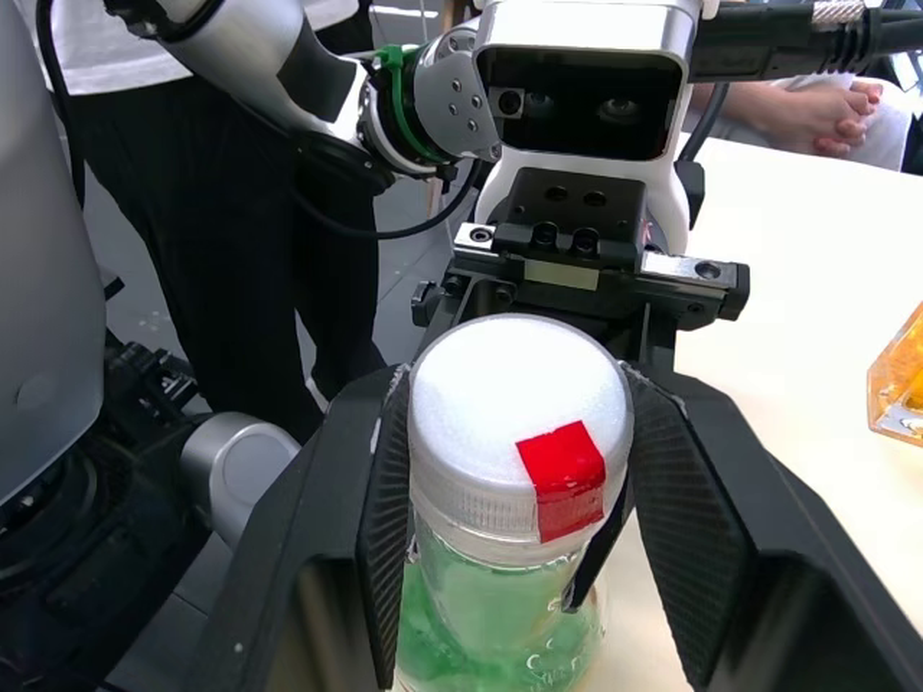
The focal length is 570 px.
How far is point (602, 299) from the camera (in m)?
0.14
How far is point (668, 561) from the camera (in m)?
0.08
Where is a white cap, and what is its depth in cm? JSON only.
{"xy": [521, 424], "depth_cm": 8.7}
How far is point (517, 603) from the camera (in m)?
0.11
